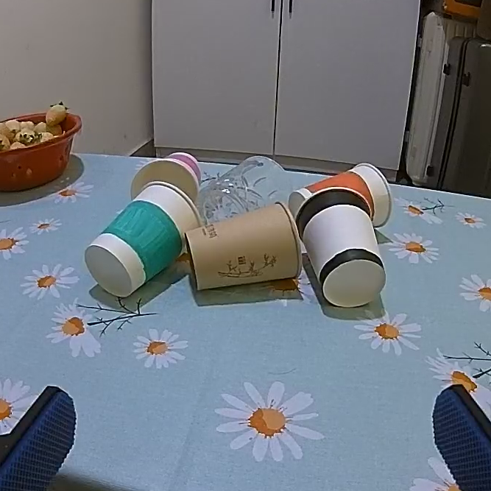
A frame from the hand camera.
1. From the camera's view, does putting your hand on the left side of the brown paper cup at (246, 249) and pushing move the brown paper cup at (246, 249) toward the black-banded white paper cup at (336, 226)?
yes
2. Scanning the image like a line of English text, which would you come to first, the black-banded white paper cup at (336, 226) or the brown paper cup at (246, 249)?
the brown paper cup
